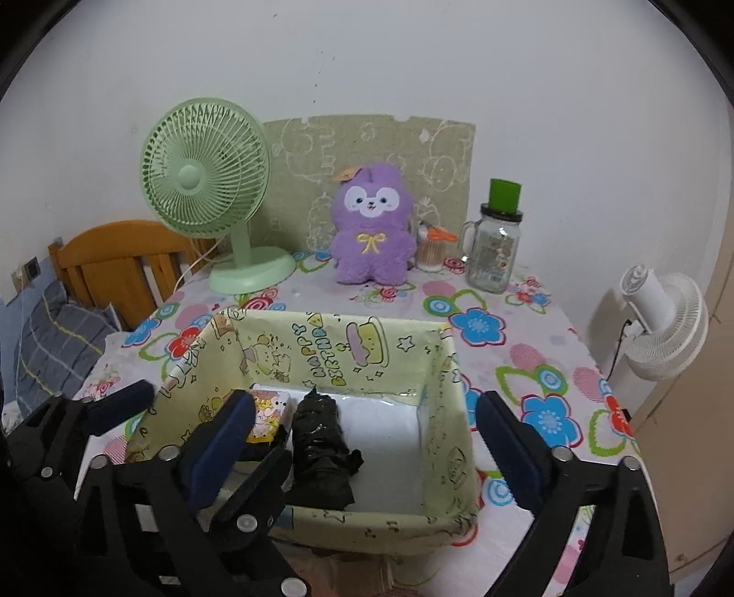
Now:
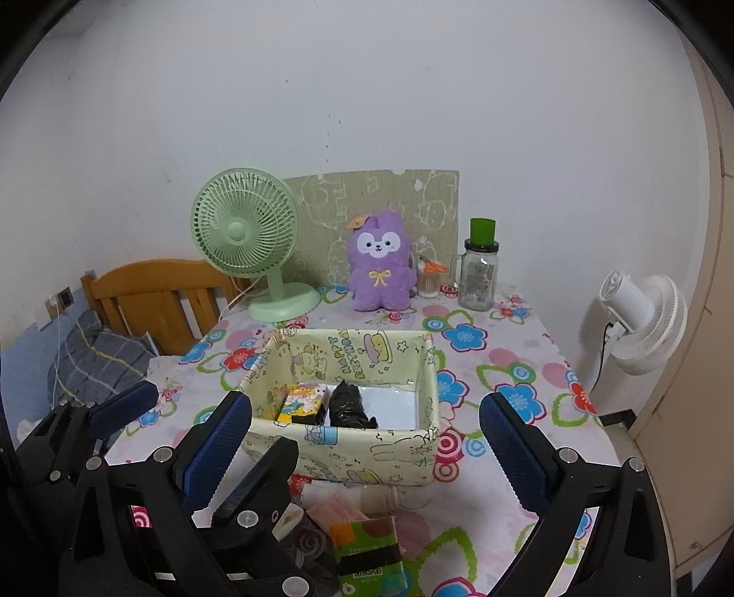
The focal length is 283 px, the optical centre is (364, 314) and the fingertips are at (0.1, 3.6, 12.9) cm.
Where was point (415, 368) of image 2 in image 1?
[423, 375]
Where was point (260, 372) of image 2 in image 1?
[187, 379]
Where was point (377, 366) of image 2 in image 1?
[365, 370]
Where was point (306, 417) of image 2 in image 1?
[257, 445]
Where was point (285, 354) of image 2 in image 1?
[230, 346]
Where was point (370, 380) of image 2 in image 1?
[354, 388]
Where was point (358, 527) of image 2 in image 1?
out of view
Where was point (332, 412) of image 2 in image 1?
[296, 438]
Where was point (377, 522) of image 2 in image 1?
out of view
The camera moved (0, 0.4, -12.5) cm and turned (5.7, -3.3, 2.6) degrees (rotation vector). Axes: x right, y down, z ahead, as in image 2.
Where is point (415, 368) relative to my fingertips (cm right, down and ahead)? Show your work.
Same point in image 1: (423, 375)
Lens distortion: small
With the camera's turn undone = (423, 375) rotated by (-5.7, 3.3, -2.6) degrees = (446, 403)
Shift in y = 403 − 368 = 35 px
Pixels from centre = 403 − 314 = 89 px
Depth = (focal length × move down − pixels from centre × move ahead) ÷ shift = (283 × 0.4 − 89 × (-12.5)) ÷ 35 = (113.2 − (-1112.5)) ÷ 35 = 1225.7 ÷ 35 = 35.0 cm
Right of the camera ≈ 6.5 cm
Down from the camera ≈ 6.8 cm
Offset = (right, down, depth) − fingertips = (6.5, 6.8, 35.0) − (0.1, 3.6, 12.9) = (6.4, 3.2, 22.1) cm
Is that point where the fingertips would close? no
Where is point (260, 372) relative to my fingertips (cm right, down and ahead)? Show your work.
Same point in image 1: (187, 379)
Lens distortion: too large to triangulate
Depth by eye ≈ 30.0 cm
Right of the camera ≈ -11.7 cm
Down from the camera ≈ 6.5 cm
Offset = (right, down, depth) − fingertips = (-11.7, 6.5, 30.0) − (0.1, 3.6, 12.9) = (-11.8, 2.9, 17.1) cm
Is that point where the fingertips would close? no
